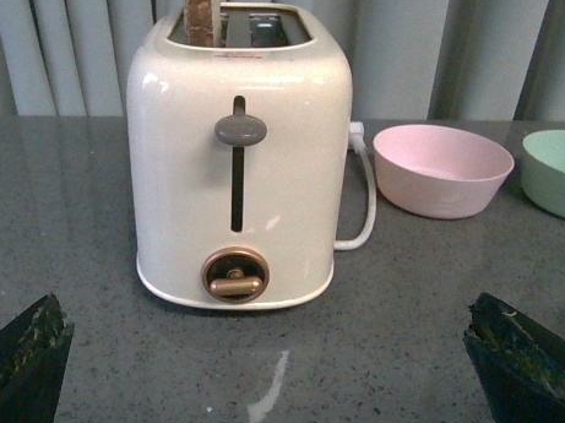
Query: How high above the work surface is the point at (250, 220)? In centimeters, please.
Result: 8.0
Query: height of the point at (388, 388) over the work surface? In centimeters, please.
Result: 0.0
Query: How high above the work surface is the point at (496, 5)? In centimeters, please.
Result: 14.2
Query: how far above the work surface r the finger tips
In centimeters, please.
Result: 15.7
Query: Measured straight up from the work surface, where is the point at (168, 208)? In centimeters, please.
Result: 8.5
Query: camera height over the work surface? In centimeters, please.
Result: 22.5
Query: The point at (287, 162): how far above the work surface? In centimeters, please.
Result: 11.4
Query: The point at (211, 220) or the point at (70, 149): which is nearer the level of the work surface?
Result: point at (70, 149)
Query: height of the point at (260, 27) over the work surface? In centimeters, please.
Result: 15.0
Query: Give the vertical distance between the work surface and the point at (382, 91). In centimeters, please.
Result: 3.6
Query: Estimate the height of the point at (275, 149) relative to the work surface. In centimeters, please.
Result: 12.2
